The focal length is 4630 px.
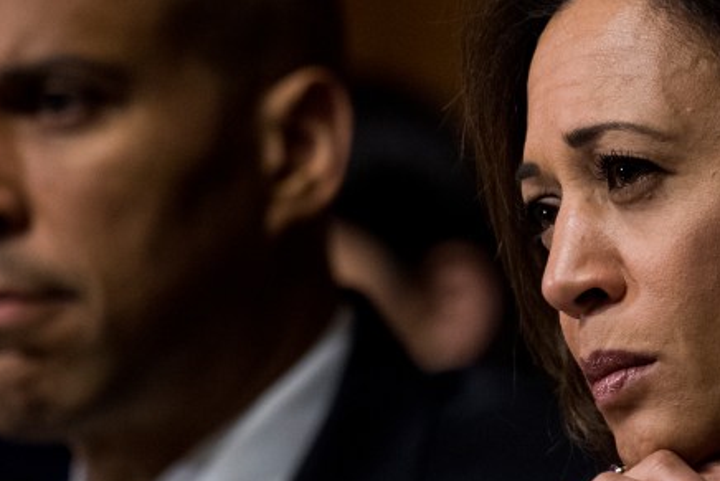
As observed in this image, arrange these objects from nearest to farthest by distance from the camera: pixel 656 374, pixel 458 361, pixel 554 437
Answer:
pixel 656 374 → pixel 554 437 → pixel 458 361

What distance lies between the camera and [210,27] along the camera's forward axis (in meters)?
6.14

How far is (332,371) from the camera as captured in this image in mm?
6096

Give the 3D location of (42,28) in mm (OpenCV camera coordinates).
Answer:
(-408, -271, 5962)

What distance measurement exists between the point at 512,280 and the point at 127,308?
1.21m

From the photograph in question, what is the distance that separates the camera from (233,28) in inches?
244

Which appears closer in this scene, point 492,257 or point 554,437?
point 554,437

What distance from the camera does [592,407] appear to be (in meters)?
4.67

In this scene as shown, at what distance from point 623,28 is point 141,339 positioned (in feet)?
6.11

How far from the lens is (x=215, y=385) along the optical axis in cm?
605

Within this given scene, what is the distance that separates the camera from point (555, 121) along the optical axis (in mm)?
4213

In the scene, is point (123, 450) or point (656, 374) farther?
point (123, 450)

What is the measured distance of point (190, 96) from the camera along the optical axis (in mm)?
6064

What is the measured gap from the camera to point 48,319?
19.4 feet

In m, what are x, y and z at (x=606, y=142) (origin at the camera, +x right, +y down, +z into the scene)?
(0.22, -0.09, 4.09)

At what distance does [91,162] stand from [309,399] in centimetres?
43

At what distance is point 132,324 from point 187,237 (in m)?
0.14

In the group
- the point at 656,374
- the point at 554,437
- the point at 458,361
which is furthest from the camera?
the point at 458,361

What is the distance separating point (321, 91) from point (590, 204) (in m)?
2.21

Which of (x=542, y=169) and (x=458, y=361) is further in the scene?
(x=458, y=361)

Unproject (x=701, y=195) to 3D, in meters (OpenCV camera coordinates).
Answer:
(0.30, -0.04, 4.02)

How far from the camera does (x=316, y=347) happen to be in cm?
619

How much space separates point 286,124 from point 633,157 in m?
2.21
